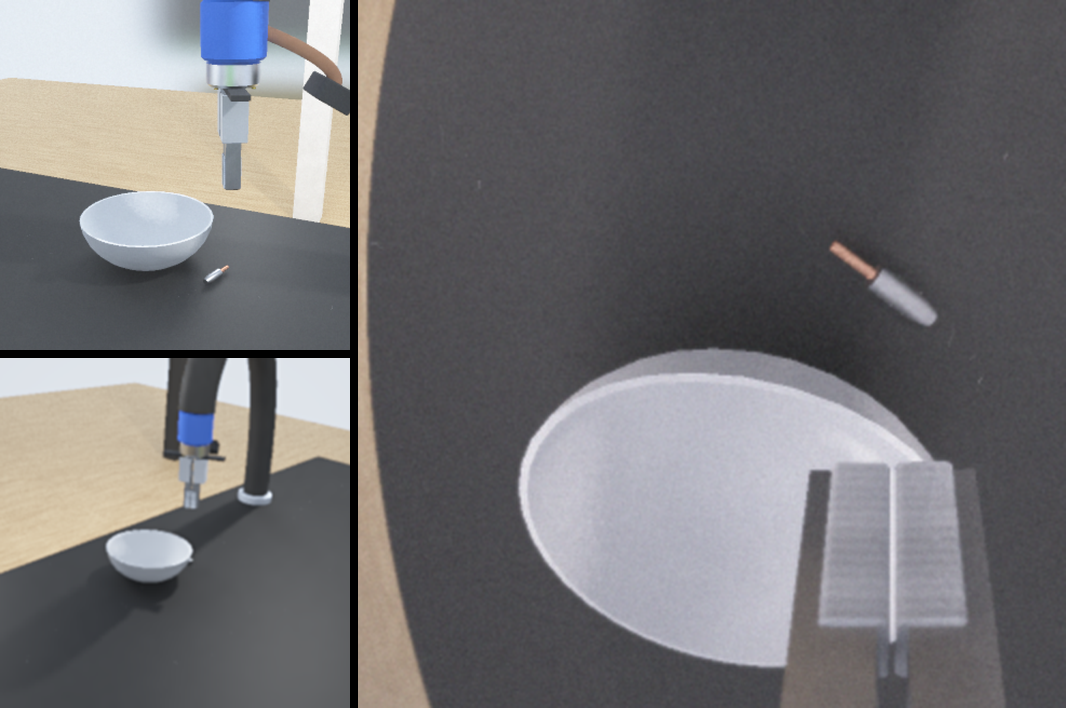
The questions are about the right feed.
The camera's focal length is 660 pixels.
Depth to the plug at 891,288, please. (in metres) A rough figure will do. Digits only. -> 0.21
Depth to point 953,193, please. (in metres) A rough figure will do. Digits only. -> 0.20
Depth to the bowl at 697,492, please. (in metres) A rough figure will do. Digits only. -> 0.30
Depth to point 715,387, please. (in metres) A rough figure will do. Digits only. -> 0.26
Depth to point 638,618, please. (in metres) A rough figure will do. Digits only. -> 0.29
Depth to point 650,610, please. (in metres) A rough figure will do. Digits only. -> 0.29
